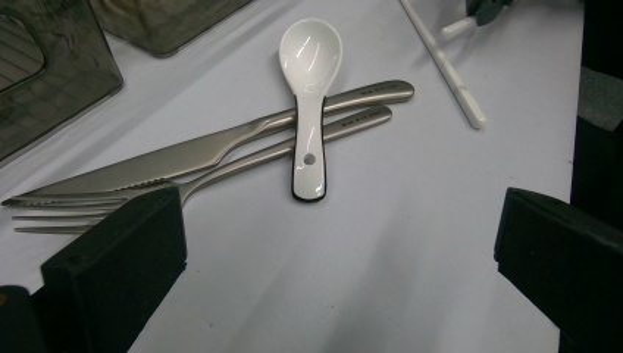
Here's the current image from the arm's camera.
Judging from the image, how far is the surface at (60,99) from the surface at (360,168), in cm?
Roughly 16.7 cm
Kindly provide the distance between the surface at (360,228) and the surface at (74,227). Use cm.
Roughly 13.3 cm
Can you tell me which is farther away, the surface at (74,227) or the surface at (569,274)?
The surface at (74,227)
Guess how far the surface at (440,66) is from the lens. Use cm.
Roughly 24.0 cm
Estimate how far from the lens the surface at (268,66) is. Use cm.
Roughly 22.4 cm
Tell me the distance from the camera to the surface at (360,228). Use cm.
Roughly 15.7 cm
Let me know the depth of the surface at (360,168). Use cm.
Roughly 17.8 cm
